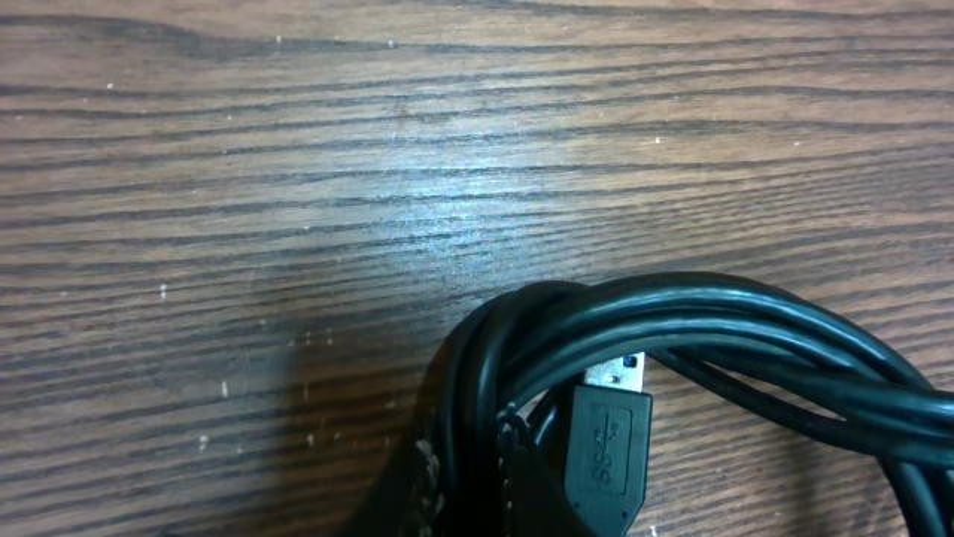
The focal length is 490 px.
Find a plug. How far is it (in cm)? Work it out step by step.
Pixel: (607, 449)
Opposite edges: (569, 441), (647, 447)
Span in the image = √((647 - 569)² + (447 - 441)²) = 78 px
Real span ≈ 1.5 cm
Depth = focal length · real span / span in the image = 490 · 1.5 / 78 = 9.4 cm
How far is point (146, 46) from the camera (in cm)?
10.0
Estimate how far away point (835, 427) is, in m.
0.098
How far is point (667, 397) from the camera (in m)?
0.113
